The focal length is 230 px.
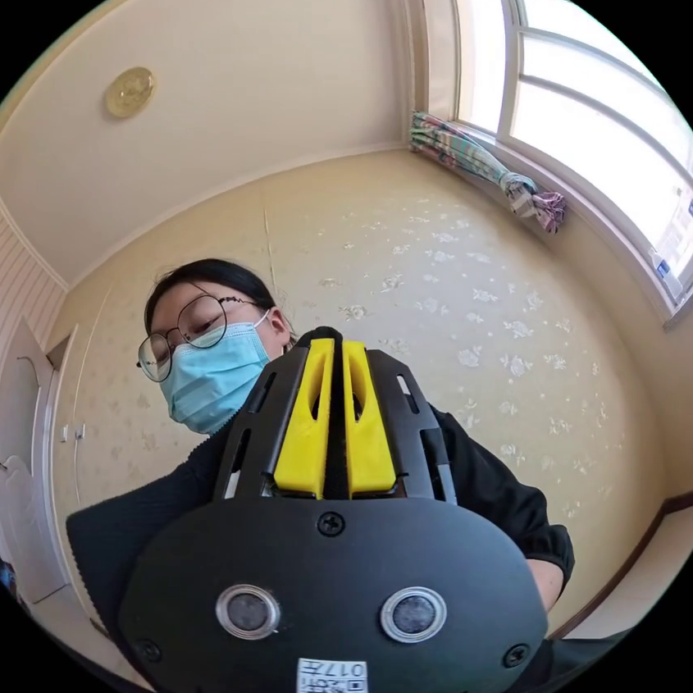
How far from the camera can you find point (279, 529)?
0.146 ft

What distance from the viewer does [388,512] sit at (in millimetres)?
49

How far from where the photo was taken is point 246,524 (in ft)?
0.15

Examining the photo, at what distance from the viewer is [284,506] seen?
50 millimetres

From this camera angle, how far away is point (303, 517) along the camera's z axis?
48 millimetres

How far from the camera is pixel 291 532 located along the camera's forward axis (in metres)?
0.04

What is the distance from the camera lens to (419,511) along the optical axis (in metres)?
0.05
